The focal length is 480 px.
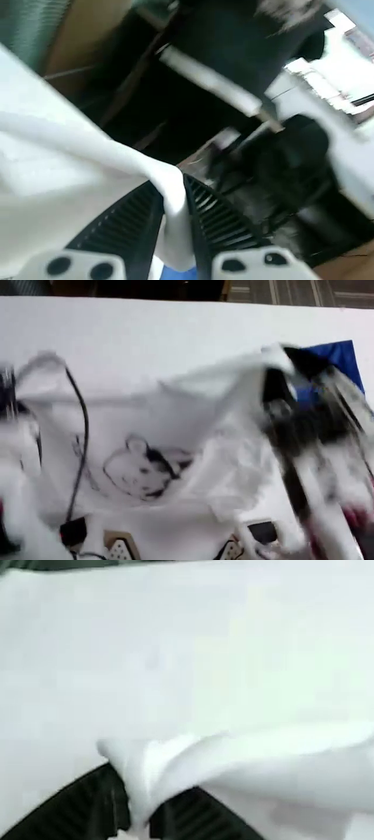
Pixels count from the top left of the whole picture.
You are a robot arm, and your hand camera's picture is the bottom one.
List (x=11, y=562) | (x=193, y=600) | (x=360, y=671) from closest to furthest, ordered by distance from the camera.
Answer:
(x=360, y=671) < (x=193, y=600) < (x=11, y=562)

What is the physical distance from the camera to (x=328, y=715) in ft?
1.393

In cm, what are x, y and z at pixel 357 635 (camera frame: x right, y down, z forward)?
(16.0, -6.1, 47.0)

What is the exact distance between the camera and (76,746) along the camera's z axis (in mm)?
471

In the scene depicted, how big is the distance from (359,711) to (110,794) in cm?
34.2

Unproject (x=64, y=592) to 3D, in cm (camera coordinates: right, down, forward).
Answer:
(-16.0, -14.1, 62.9)

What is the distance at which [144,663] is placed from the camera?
1.696 feet

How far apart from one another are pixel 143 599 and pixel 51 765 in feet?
0.765

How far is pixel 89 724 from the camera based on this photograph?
0.484 meters

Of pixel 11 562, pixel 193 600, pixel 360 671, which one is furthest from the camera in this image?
pixel 11 562

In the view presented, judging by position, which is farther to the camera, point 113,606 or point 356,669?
point 113,606

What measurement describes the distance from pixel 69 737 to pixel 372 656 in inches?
11.68

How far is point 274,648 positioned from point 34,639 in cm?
29.3

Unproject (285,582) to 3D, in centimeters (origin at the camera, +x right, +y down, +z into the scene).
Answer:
(10.7, -12.9, 54.0)

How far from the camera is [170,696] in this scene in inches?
18.88

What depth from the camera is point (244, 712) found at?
1.465ft

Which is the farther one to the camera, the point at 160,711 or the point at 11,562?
the point at 11,562

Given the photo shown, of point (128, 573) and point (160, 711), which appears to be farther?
point (128, 573)

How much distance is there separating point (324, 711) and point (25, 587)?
0.446m

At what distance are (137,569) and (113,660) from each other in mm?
156

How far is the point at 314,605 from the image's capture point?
50.8 centimetres

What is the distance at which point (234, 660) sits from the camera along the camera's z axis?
0.488 meters

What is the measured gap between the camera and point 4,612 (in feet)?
2.087
